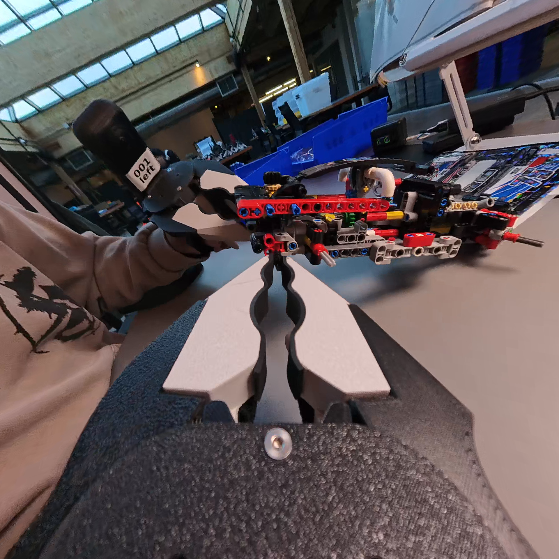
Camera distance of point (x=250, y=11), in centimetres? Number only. 477.8
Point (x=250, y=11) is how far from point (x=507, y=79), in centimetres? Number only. 486.3
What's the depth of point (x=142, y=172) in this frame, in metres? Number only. 0.257
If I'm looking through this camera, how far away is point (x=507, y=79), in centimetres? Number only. 330.9
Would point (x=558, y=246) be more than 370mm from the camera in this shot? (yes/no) no
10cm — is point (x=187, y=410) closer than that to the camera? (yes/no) yes
